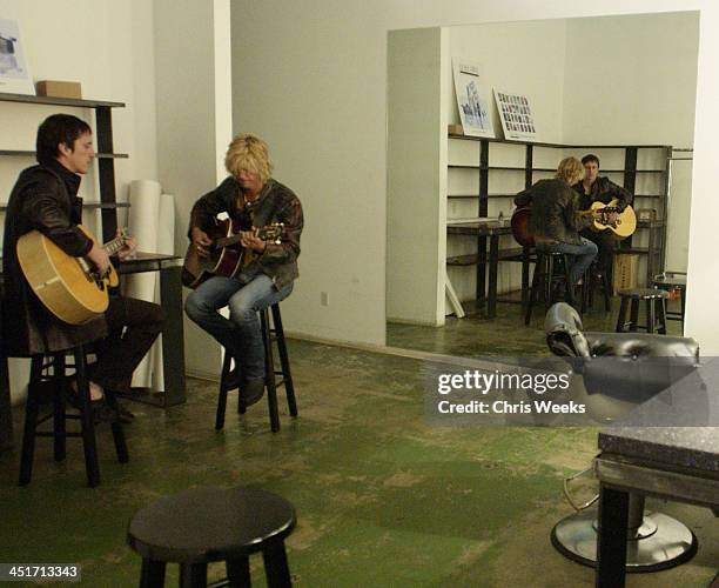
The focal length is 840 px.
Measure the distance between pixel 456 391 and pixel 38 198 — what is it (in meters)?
3.17

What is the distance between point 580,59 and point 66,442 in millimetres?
3918

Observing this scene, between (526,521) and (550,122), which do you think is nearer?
(526,521)

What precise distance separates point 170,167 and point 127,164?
11.1 inches

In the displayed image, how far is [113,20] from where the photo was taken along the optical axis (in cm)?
538

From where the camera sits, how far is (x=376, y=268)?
646 centimetres

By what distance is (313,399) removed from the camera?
5.12 meters

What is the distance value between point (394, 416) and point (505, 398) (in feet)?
3.12

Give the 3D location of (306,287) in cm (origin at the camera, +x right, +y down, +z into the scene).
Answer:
(-44, -5, 692)

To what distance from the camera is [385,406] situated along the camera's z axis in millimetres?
4984

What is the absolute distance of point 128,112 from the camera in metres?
5.54

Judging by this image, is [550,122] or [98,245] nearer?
[98,245]

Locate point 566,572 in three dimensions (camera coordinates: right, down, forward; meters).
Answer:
(0.73, 0.98, 2.94)

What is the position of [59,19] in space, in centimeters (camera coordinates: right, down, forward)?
(-180, -165, 502)

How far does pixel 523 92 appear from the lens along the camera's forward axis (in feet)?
19.2

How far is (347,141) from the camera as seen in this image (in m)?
6.48

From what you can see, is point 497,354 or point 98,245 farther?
point 497,354

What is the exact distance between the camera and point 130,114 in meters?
5.56

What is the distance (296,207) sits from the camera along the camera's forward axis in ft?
14.3

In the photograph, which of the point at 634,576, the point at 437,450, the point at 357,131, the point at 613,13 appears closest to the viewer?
the point at 634,576

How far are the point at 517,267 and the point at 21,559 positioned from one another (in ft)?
13.0

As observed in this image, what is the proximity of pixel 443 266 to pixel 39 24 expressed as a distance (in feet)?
10.5

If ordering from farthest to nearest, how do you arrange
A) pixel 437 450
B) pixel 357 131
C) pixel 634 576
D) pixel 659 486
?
pixel 357 131 → pixel 437 450 → pixel 634 576 → pixel 659 486
